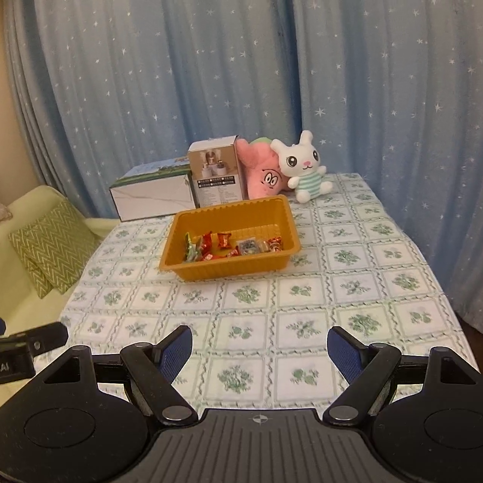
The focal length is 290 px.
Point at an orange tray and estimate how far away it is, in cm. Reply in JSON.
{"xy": [265, 218], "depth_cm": 68.1}
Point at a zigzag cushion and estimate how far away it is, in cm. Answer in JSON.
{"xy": [58, 242], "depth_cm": 115.8}
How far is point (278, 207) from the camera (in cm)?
66.1
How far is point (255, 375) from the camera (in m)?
0.392
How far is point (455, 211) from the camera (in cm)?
90.2
